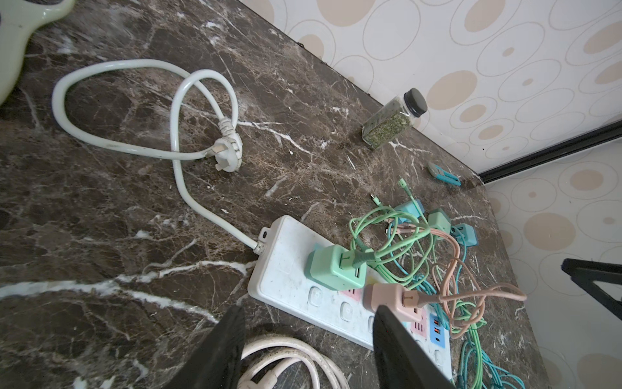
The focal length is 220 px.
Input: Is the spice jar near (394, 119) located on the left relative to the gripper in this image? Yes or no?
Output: No.
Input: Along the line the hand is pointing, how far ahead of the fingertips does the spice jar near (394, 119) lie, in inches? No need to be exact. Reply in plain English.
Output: The axial distance from the jaws to the spice jar near (394, 119) is 12 in.
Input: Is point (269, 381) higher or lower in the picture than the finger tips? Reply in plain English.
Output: In the picture, point (269, 381) appears lower than the finger tips.
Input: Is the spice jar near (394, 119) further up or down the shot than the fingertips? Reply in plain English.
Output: The spice jar near (394, 119) is further up in the shot.
